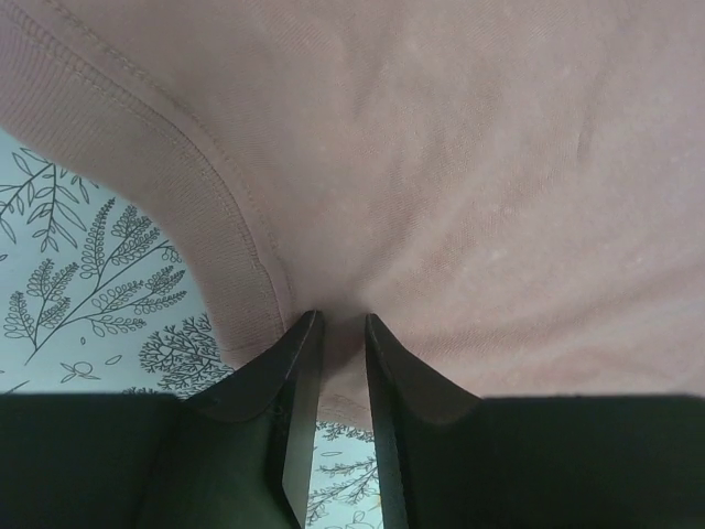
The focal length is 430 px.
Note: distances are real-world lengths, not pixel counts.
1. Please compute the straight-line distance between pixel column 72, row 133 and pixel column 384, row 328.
9.5 cm
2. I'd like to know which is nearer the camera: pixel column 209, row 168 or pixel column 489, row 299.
pixel column 209, row 168
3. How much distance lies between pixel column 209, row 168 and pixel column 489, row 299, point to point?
10.5 cm
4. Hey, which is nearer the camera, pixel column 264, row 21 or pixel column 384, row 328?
pixel column 264, row 21
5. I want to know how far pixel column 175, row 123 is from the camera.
10.8 cm
